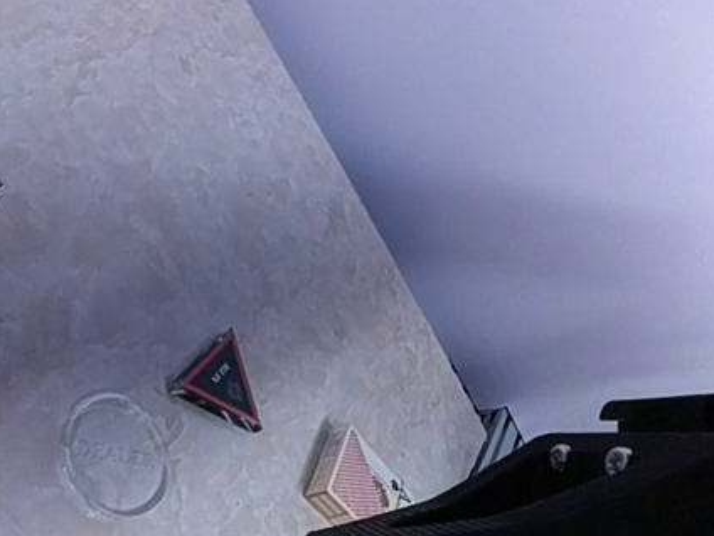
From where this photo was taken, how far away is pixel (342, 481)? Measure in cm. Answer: Its depth is about 38.1 cm.
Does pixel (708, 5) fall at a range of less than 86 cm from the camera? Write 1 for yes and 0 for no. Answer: 1
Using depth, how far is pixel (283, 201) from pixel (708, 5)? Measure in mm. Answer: About 483 mm.
